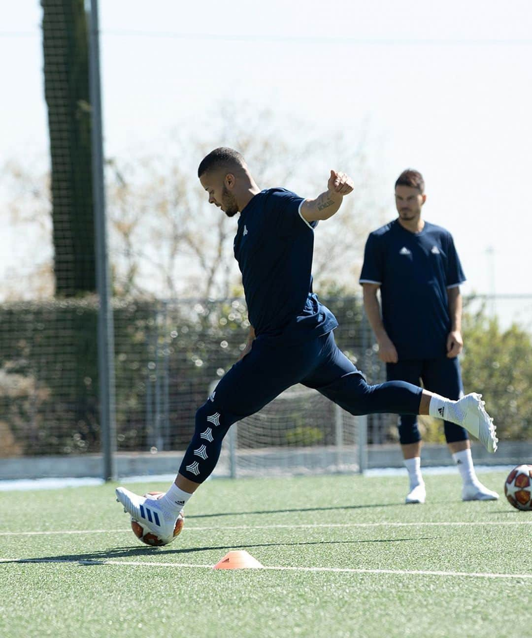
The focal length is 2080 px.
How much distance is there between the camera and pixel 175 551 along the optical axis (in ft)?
31.1

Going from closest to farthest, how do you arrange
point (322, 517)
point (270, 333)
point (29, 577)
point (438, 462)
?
point (29, 577) < point (270, 333) < point (322, 517) < point (438, 462)

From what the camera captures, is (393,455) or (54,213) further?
(54,213)

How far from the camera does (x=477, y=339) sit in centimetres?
2684

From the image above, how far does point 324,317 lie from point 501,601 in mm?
3684

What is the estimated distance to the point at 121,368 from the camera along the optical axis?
85.8ft

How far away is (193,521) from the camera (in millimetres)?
12492

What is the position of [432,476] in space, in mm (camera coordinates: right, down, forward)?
(1592, 1511, 19891)

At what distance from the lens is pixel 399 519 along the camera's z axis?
11.7m

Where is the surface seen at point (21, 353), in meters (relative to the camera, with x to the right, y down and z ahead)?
(-3.14, 0.44, 26.69)

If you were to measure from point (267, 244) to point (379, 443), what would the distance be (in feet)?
53.8

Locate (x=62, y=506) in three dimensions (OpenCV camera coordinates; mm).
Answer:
(-1523, 1405, 15570)

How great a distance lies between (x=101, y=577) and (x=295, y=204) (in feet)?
6.87

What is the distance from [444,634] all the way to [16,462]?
20537mm

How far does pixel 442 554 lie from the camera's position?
8.50m

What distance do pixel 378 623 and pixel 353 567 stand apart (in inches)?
84.7

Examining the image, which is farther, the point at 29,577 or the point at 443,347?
the point at 443,347

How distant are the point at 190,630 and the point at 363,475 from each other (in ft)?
52.3

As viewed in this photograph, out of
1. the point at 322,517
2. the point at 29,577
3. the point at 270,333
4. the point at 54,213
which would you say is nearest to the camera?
the point at 29,577

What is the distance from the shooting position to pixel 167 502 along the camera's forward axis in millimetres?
9633

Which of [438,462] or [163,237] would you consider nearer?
[438,462]

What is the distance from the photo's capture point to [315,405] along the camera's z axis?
79.0ft

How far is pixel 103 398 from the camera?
21875 millimetres
